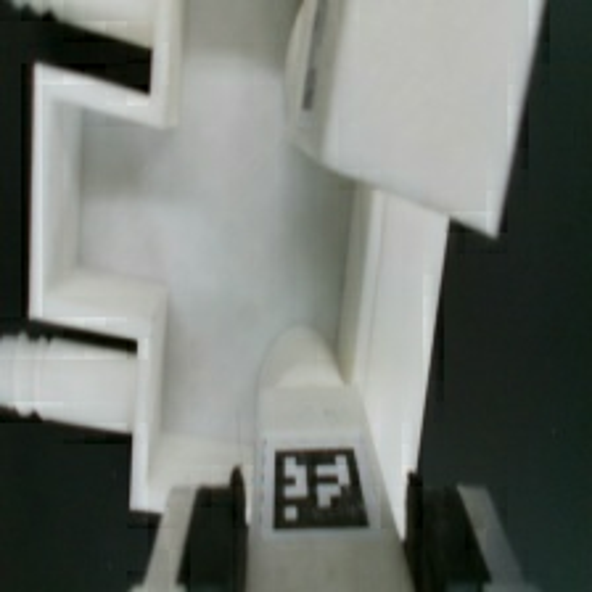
depth at point (220, 323) (cm): 15.4
point (410, 400) ↔ point (344, 233) distance (cm): 4.2
point (93, 403) distance from point (236, 366) (cm): 4.8
